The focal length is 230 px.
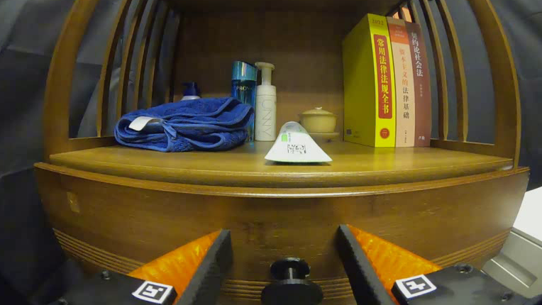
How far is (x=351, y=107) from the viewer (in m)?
0.51

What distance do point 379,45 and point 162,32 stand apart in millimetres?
471

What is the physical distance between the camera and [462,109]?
28.5 centimetres

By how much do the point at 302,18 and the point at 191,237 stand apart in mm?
628

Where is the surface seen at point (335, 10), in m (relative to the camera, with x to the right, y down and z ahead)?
(0.163, -0.424, 0.481)

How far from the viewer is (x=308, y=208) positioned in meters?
0.16

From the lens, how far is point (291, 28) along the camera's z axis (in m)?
0.54

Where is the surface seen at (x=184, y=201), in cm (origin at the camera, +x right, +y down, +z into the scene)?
(-6.7, 4.3, 16.6)

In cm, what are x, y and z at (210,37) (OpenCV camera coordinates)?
(-17.4, -36.5, 55.8)

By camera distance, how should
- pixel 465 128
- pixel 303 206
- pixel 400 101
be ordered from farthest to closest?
pixel 400 101
pixel 465 128
pixel 303 206

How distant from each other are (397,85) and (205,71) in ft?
1.56

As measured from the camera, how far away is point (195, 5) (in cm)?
44.3

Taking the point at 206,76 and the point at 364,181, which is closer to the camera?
the point at 364,181

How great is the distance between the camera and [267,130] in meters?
0.51

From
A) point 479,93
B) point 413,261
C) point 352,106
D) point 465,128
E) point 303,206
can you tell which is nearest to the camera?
point 413,261

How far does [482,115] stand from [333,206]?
1.05 metres

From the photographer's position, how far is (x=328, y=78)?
549 millimetres

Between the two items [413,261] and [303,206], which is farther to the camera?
[303,206]

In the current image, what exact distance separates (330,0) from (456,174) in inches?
20.29

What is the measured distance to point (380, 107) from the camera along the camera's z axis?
38.4 centimetres

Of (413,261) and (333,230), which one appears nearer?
(413,261)

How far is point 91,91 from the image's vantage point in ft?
2.33

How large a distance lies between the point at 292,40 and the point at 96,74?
0.82 m
